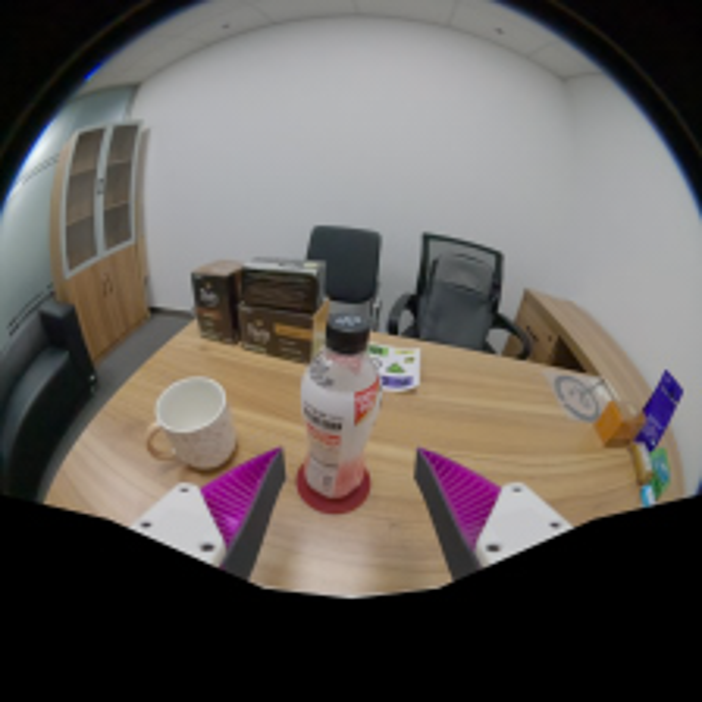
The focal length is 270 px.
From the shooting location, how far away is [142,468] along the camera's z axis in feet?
0.848

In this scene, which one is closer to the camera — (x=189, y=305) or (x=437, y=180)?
(x=437, y=180)

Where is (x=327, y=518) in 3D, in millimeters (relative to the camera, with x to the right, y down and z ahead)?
(-27, 188, 263)

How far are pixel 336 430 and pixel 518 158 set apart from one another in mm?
1796

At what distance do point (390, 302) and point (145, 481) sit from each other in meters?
1.632

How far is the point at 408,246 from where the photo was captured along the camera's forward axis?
151.7 cm

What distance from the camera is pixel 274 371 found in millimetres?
472

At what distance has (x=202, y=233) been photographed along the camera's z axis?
163.3cm

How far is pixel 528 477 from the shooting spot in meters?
0.309

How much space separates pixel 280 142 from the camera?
1.262 meters

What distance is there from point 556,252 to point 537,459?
1631mm

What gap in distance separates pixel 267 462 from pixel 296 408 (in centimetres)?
27.8

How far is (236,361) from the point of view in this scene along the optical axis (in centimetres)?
48.2

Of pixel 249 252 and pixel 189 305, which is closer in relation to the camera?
pixel 249 252

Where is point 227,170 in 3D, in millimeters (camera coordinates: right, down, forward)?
(-821, -1184, 1376)

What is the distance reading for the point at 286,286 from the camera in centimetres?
42.9

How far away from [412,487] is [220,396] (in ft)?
0.848

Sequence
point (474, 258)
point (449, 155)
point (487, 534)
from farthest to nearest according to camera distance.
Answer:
point (449, 155) > point (474, 258) > point (487, 534)

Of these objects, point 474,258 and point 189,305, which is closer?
point 474,258

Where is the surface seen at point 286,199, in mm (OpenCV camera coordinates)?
(-396, -923, 1462)

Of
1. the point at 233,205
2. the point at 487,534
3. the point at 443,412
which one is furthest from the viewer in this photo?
the point at 233,205

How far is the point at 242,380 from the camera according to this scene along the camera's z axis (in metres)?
0.441

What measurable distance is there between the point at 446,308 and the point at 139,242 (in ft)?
7.690
